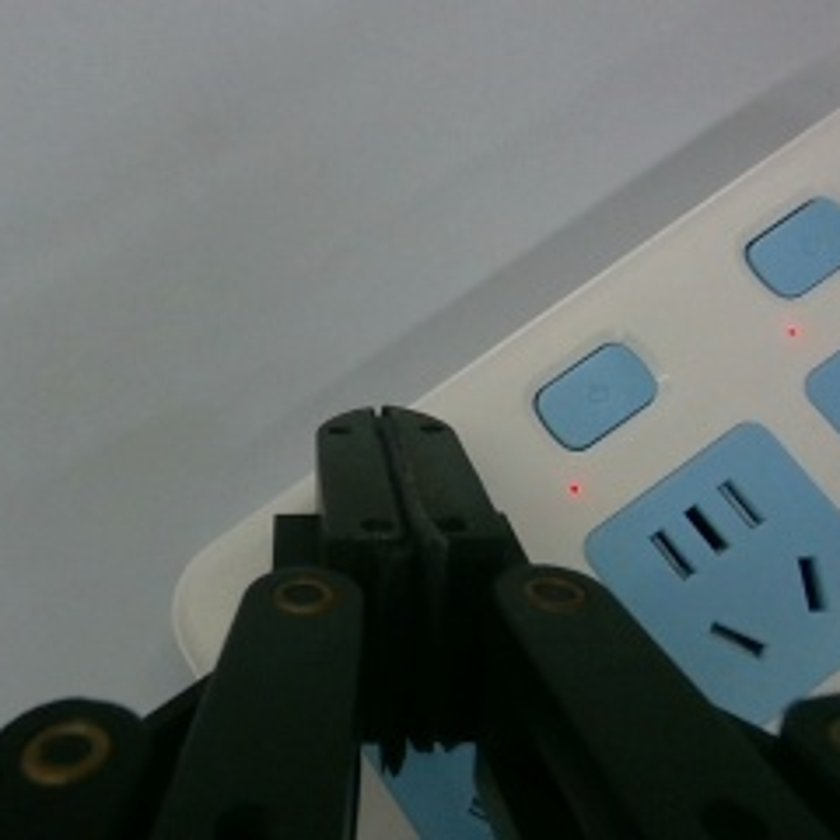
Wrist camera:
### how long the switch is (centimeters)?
1.9

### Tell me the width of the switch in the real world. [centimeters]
1.1

